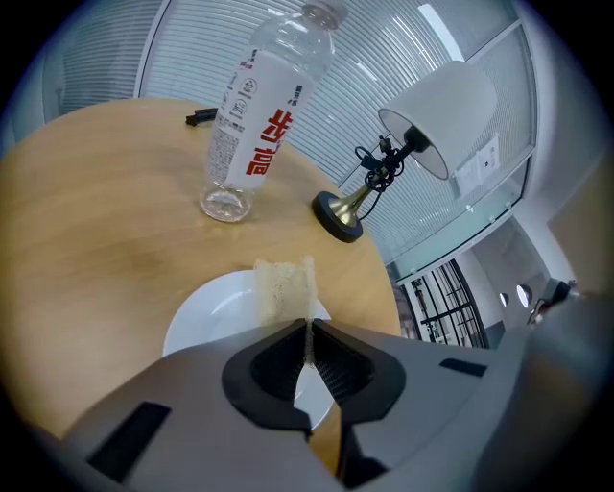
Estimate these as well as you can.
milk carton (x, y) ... Can't see any milk carton
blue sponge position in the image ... Can't see any blue sponge
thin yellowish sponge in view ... Yes
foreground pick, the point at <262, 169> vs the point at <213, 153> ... The point at <213, 153>
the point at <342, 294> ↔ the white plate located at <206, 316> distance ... 17 cm
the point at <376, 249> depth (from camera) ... 37 cm
